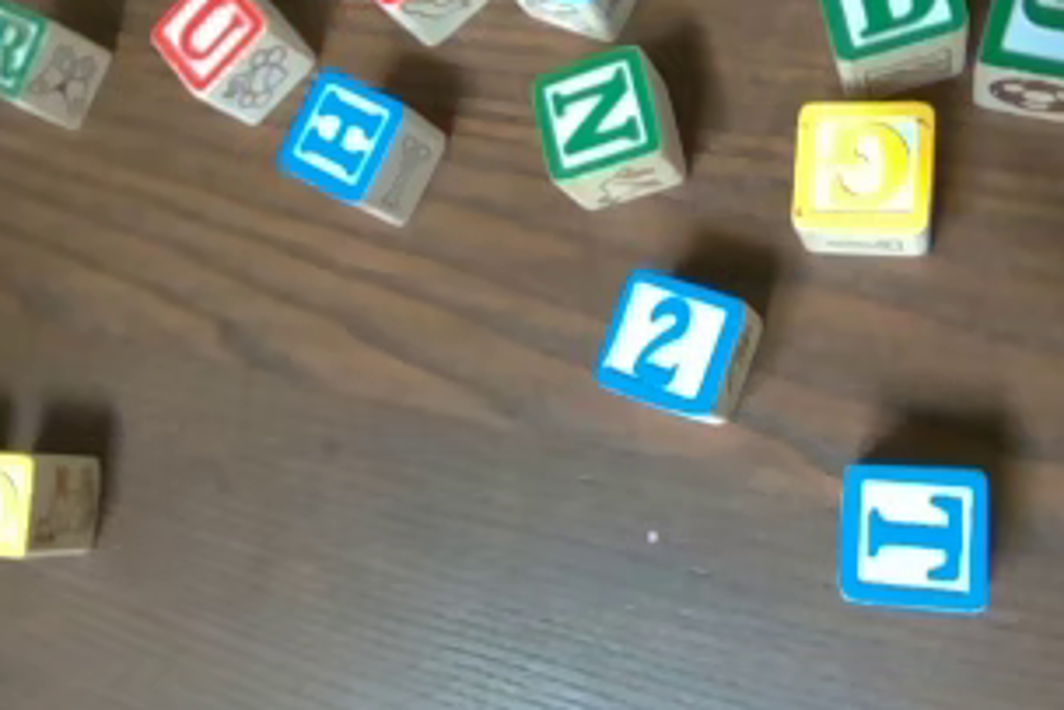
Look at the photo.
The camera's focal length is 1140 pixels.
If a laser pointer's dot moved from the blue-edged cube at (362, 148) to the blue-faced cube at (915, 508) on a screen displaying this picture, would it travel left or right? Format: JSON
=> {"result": "right"}
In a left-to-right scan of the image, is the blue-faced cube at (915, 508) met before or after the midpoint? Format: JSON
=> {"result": "after"}
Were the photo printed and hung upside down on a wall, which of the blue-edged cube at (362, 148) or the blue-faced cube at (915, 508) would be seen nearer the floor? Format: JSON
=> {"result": "the blue-edged cube"}
